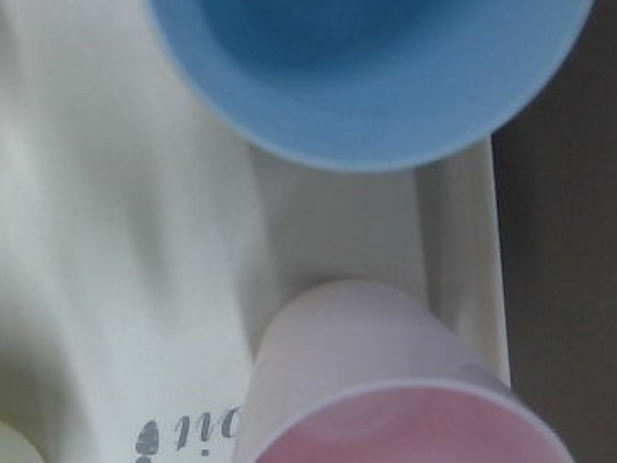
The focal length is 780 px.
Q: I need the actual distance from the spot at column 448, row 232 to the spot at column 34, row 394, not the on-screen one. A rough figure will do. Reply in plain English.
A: A string stretched from the spot at column 448, row 232 to the spot at column 34, row 394 would measure 13 cm.
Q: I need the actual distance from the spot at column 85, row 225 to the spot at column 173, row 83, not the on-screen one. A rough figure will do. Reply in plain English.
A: A string stretched from the spot at column 85, row 225 to the spot at column 173, row 83 would measure 5 cm.
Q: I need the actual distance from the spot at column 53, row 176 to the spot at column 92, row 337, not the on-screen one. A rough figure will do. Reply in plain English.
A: A string stretched from the spot at column 53, row 176 to the spot at column 92, row 337 would measure 5 cm.
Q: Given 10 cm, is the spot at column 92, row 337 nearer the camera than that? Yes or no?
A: No
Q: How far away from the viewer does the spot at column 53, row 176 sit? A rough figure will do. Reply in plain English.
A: Relative to the camera, the spot at column 53, row 176 sits at a depth of 21 cm.
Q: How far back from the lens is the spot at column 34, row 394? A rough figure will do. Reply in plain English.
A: The spot at column 34, row 394 lies at roughly 23 cm from the camera.
